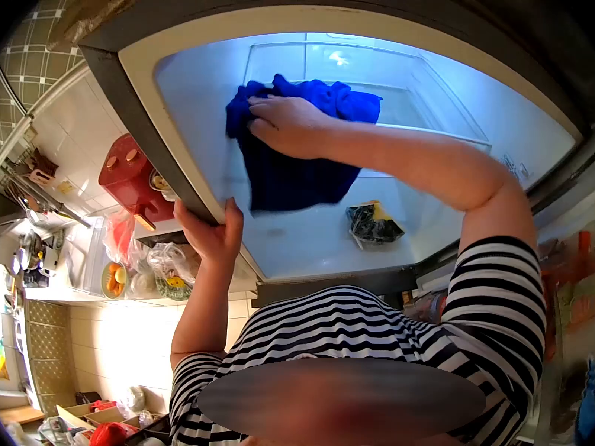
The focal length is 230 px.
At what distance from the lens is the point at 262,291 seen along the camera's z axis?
2.120 feet

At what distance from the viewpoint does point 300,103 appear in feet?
0.779

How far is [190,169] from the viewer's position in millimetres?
180

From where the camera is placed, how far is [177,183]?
0.197 metres

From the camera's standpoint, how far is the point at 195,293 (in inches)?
12.62

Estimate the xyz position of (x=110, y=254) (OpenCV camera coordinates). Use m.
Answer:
(-0.945, 0.144, 0.858)

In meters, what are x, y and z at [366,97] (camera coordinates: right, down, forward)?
(0.111, -0.205, 0.318)

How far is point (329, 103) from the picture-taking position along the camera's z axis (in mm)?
294

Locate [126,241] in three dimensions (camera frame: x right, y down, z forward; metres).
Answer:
(-0.832, 0.076, 0.882)

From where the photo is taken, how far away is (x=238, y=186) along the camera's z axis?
0.267 metres

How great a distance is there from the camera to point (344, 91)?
0.304m

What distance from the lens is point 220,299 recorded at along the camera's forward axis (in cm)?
31.6

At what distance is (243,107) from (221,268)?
0.212 m
